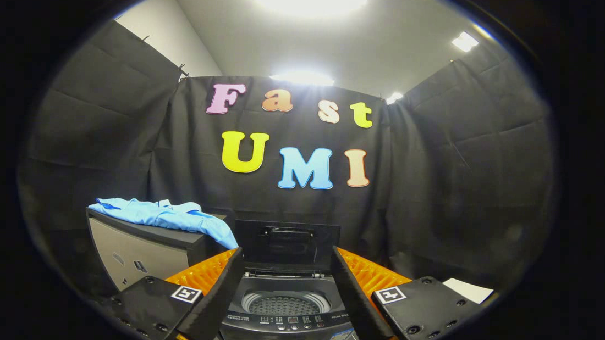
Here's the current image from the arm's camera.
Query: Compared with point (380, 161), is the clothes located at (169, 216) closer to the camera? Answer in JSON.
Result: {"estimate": true}
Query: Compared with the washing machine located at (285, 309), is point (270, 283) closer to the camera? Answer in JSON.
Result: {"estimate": false}
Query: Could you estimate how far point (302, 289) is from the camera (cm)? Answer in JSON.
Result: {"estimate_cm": 46.0}
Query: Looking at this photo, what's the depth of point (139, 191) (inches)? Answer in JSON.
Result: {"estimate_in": 29.4}
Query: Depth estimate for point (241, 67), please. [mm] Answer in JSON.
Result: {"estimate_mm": 2525}
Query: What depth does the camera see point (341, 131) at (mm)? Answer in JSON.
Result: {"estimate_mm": 1277}
